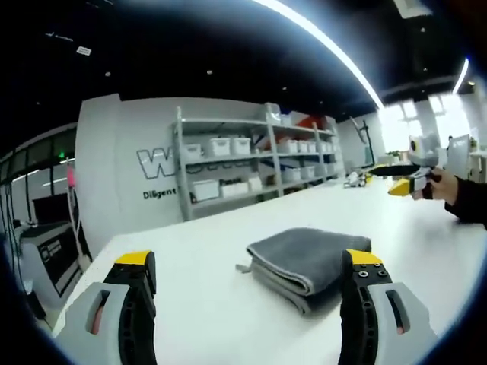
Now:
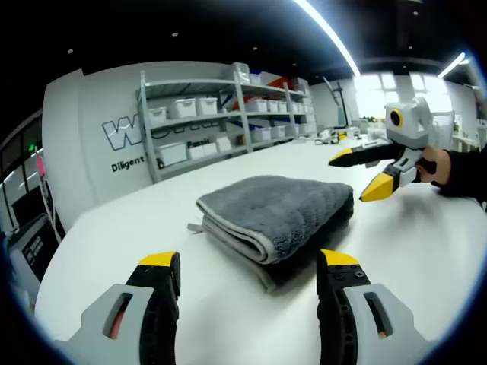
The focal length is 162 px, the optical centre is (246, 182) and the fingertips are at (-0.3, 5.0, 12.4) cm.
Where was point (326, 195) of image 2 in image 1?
[350, 247]
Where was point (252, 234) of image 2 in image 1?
[298, 276]
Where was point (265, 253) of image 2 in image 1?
[307, 290]
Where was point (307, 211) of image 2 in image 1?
[337, 261]
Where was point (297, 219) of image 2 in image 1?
[329, 264]
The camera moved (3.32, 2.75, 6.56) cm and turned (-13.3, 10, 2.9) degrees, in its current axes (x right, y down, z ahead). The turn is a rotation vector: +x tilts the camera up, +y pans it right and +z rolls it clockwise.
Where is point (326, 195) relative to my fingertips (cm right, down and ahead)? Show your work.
In image 1: (350, 247)
Lens distortion: too large to triangulate
Estimated depth ~ 18.6 cm
Right of the camera ~ 10.0 cm
Down from the camera ~ 1.7 cm
From the fingertips = (right, down, depth) - fingertips = (10.0, 1.7, 18.6) - (-0.3, 5.0, 12.4) = (10.3, -3.3, 6.2) cm
Is that point where the fingertips would close? no
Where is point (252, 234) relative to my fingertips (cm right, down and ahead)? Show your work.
In image 1: (298, 276)
Lens distortion: too large to triangulate
Estimated depth ~ 14.2 cm
Right of the camera ~ 0.5 cm
Down from the camera ~ 4.8 cm
From the fingertips = (right, down, depth) - fingertips = (0.5, 4.8, 14.2) - (-0.3, 5.0, 12.4) = (0.8, -0.2, 1.8) cm
Is that point where the fingertips would close? no
